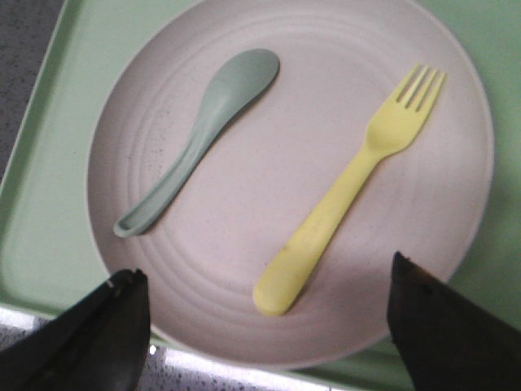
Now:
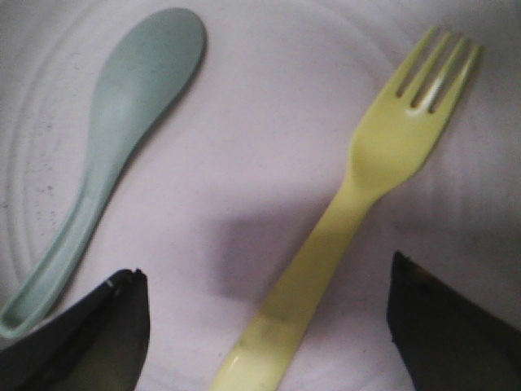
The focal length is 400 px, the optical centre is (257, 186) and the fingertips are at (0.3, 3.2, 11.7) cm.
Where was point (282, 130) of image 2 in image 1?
[322, 120]
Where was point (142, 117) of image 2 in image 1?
[234, 106]
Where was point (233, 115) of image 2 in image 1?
[292, 110]
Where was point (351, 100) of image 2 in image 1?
[368, 105]
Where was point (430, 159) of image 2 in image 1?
[416, 139]
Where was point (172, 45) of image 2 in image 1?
[259, 66]
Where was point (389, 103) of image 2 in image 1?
[391, 105]
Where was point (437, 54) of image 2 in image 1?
[420, 78]
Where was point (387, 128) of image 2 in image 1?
[389, 117]
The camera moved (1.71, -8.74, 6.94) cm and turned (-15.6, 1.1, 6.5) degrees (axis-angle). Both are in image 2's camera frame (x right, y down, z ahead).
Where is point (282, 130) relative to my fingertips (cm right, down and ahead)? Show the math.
In image 1: (322, 120)
Lens distortion: small
Corrected for the turn = (322, 120) rotated by (15.6, -1.1, -6.5) degrees = (305, -7)
Disparity in y = -7 - 130 = -137 px
Pixels from centre = -7 - 186 = -193 px
Depth = (focal length * move down - pixels from centre * move ahead) / disparity = (400 * (-8.74) - (-193) * 6.94) / (-137) = (-3496 - (-1339.42)) / (-137) = -2156.58 / (-137) = 15.7 cm
Right of the camera = (x - centre x) * depth / focal length = (282 - 257) * 15.7 / 400 = 1.0 cm
Down from the camera = (y - centre y) * depth / focal length = (130 - 186) * 15.7 / 400 = -2.2 cm
From the fingertips = (right, down, depth) - fingertips = (1.0, -2.2, 15.7) - (0.3, 3.2, 11.7) = (0.7, -5.4, 4.0) cm
Between the fingers? no
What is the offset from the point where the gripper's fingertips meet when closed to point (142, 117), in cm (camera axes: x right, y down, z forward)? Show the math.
In image 1: (234, 106)
Lens distortion: small
Corrected for the turn = (234, 106) rotated by (15.6, -1.1, -6.5) degrees = (207, -13)
Disparity in y = -13 - 117 = -130 px
Pixels from centre = -13 - 186 = -199 px
Depth = (focal length * move down - pixels from centre * move ahead) / disparity = (400 * (-8.74) - (-199) * 6.94) / (-130) = (-3496 - (-1381.06)) / (-130) = -2114.94 / (-130) = 16.3 cm
Right of the camera = (x - centre x) * depth / focal length = (142 - 257) * 16.3 / 400 = -4.7 cm
Down from the camera = (y - centre y) * depth / focal length = (117 - 186) * 16.3 / 400 = -2.8 cm
From the fingertips = (right, down, depth) - fingertips = (-4.7, -2.8, 16.3) - (0.3, 3.2, 11.7) = (-5.0, -6.0, 4.6) cm
Between the fingers? no
